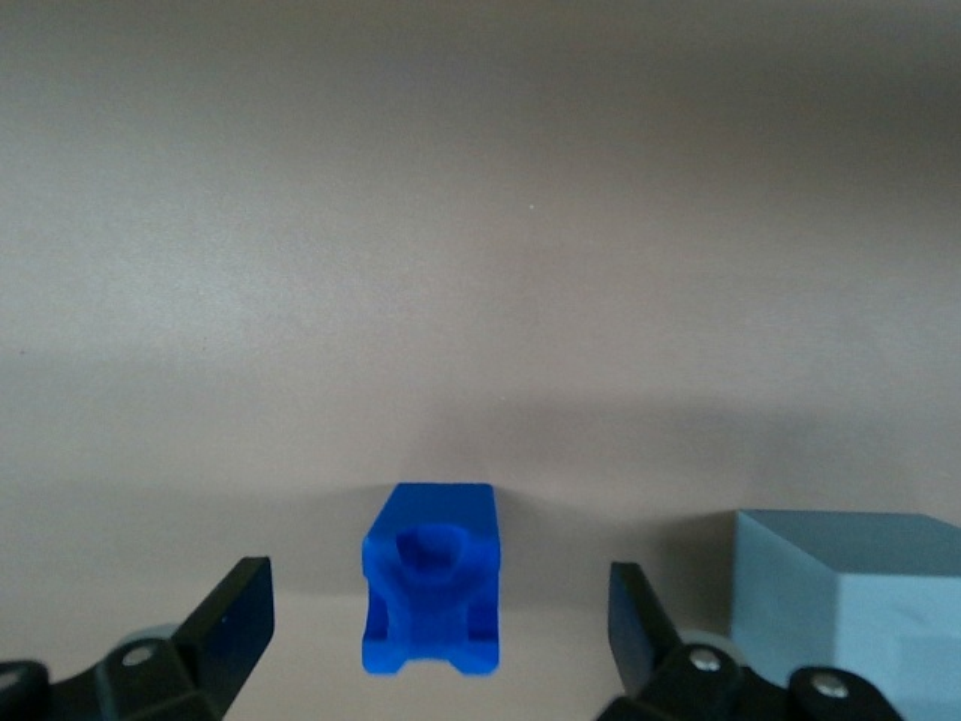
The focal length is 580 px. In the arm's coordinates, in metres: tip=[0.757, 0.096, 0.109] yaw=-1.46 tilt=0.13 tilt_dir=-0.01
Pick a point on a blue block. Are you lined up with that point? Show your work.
Blue block: at (431, 544)
Where the gripper would land: (459, 507)
Error right in the picture ≈ -0.009 m
Error up in the picture ≈ -0.008 m
Picture right, in the arm's axes = (cos(yaw), sin(yaw)) = (cos(-1.46), sin(-1.46)) = (0.111, -0.994)
Picture up, in the arm's axes = (-sin(yaw), cos(yaw)) = (0.994, 0.111)
Move = error right * picture right + error up * picture up = -0.009 * (0.111, -0.994) + (-0.008) * (0.994, 0.111) = (-0.009, 0.008) m
Target = tip + move = (0.757, 0.096) + (-0.009, 0.008) = (0.748, 0.104) m
Length of the move = sqrt((-0.009)^2 + 0.008^2) = 0.012 m
Lined up (within 0.02 m)? 0.012 < 0.02, so yes
